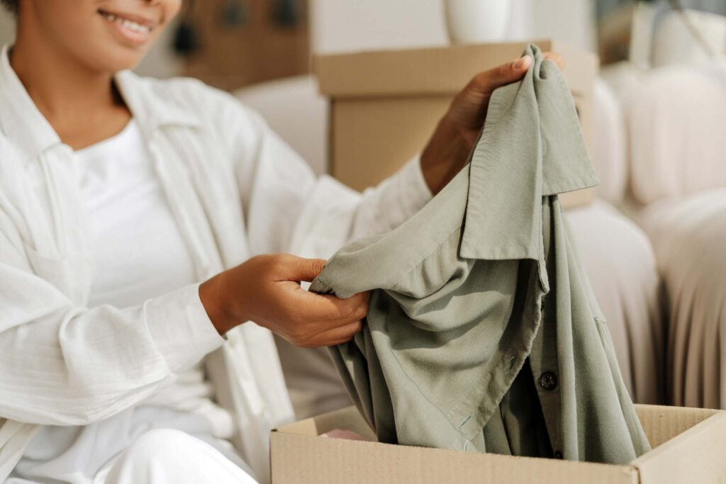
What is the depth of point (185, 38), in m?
4.29
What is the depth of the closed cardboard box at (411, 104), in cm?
159.9
